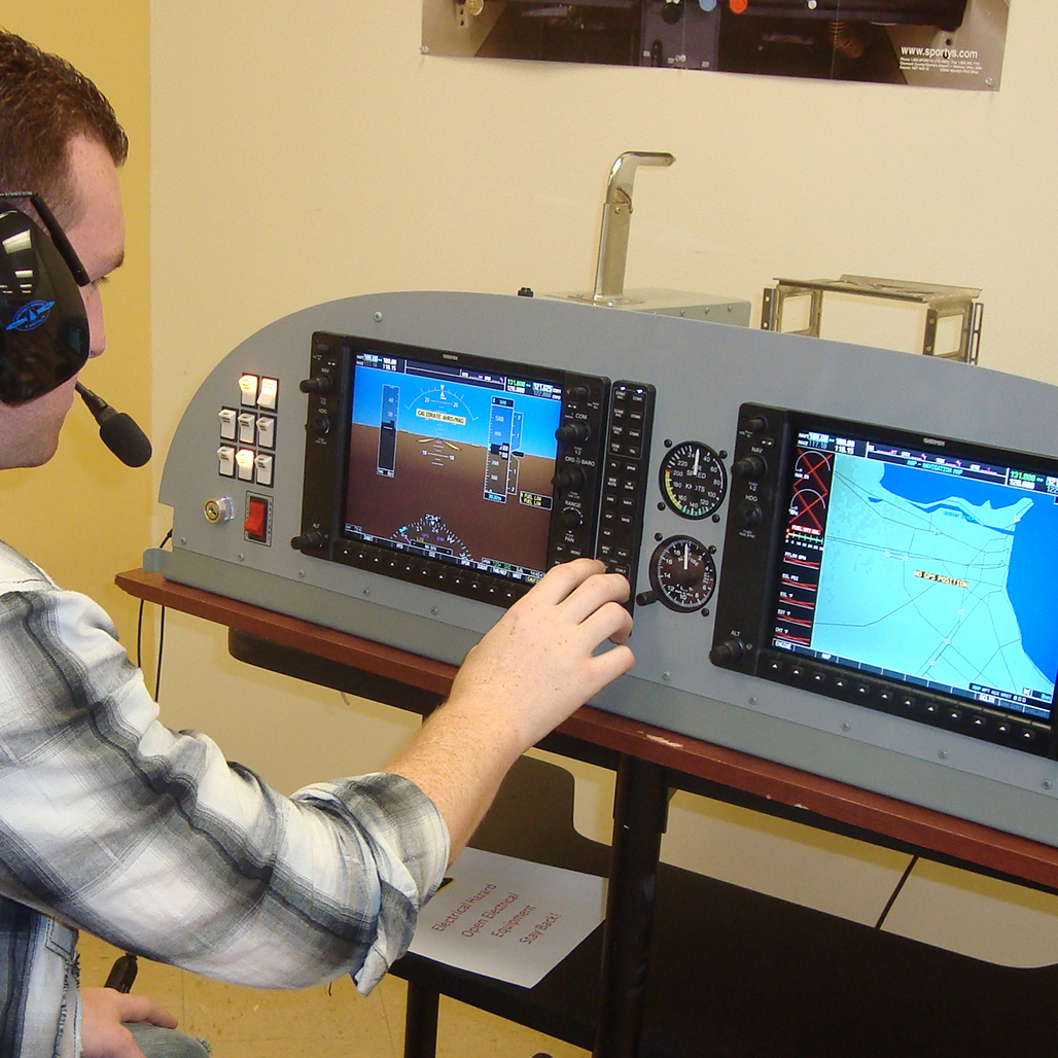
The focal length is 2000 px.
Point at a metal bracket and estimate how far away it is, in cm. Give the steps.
Position in the image: (889, 291)
Endpoints: (765, 293), (982, 319)
Apparent span = sqrt((982 - 765)^2 + (319 - 293)^2) = 219 px
Physical span: about 15.9 cm
Depth = focal length * physical span / apparent span = 2000 * 15.9 / 219 = 145.2 cm
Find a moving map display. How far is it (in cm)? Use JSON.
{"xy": [928, 567], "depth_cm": 127.3}
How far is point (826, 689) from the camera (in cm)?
132.8
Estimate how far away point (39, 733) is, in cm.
105.1
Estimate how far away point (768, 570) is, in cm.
134.2
